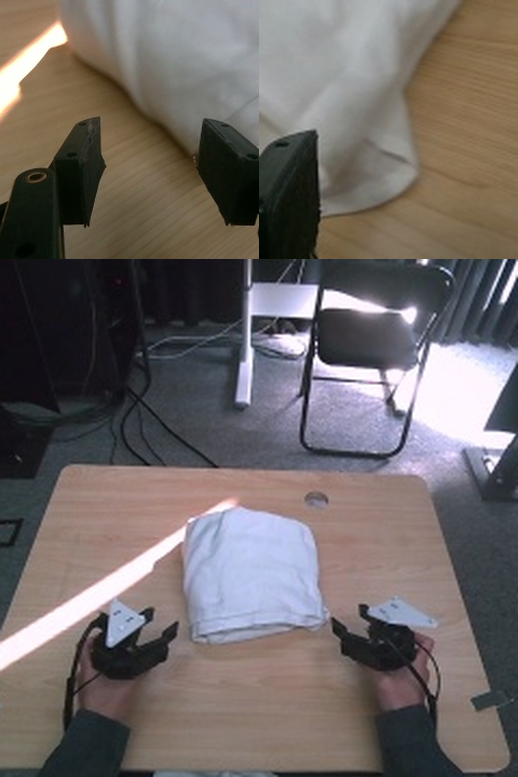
Question: The stacked hems at pixel <384, 160> — depth?
1: 342 millimetres
2: 47 millimetres
3: 92 millimetres
4: 177 millimetres
Answer: 4: 177 millimetres

Question: Pixel <427, 11> — depth?
1: 49 millimetres
2: 416 millimetres
3: 100 millimetres
4: 204 millimetres
Answer: 4: 204 millimetres

Question: Pixel <517, 127> — depth?
1: 93 millimetres
2: 360 millimetres
3: 183 millimetres
Answer: 3: 183 millimetres

Question: Pixel <396, 31> — depth?
1: 327 millimetres
2: 190 millimetres
Answer: 2: 190 millimetres

Question: Pixel <474, 174> — depth?
1: 347 millimetres
2: 169 millimetres
Answer: 2: 169 millimetres

Question: Pixel <506, 0> — depth?
1: 135 millimetres
2: 437 millimetres
3: 243 millimetres
Answer: 3: 243 millimetres

